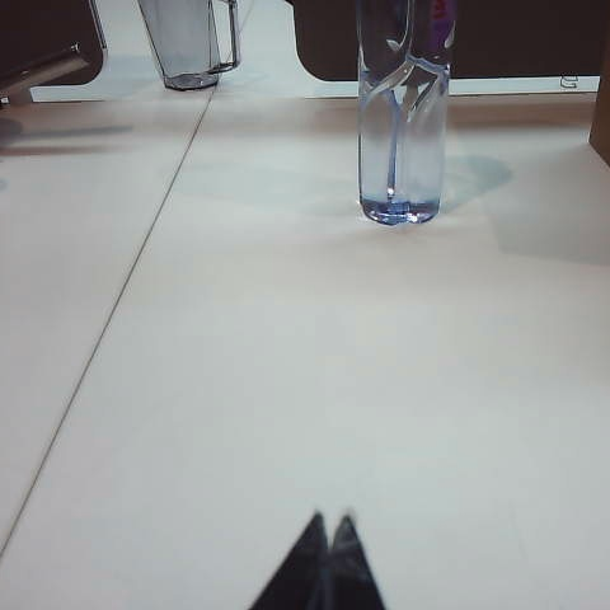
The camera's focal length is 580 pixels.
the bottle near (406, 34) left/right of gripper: right
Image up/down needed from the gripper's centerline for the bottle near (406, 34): up
